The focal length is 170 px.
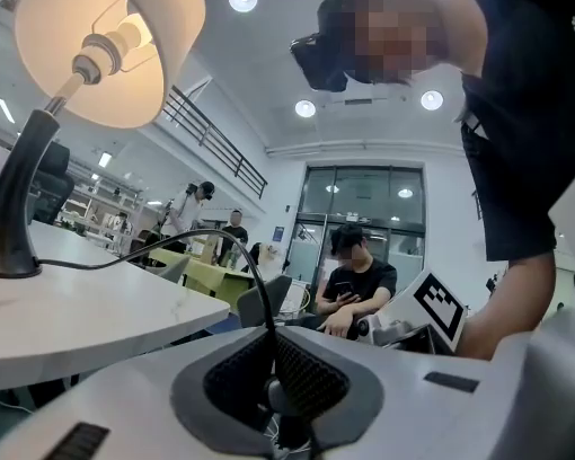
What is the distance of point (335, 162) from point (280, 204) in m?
2.082

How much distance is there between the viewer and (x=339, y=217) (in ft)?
14.901

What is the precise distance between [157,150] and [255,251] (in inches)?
128.32

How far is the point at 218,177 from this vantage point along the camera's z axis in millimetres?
3515

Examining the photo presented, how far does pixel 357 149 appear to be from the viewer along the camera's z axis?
4.531 meters

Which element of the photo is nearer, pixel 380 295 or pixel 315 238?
pixel 380 295

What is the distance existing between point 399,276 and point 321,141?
417.1 centimetres

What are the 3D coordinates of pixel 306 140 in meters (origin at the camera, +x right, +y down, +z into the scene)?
(0.604, -2.773, 5.035)

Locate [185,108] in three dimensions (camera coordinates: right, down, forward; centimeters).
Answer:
(-198.5, -252.2, 274.6)

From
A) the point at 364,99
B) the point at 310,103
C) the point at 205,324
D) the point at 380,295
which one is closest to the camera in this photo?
the point at 205,324

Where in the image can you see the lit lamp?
(42,127)

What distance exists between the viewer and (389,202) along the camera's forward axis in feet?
13.933

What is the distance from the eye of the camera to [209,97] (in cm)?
325.3

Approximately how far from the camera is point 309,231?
476.7 cm

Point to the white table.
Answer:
(45,319)

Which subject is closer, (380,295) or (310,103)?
(380,295)

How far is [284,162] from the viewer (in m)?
5.498

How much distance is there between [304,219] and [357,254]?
3.917 meters

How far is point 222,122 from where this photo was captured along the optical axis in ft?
12.128
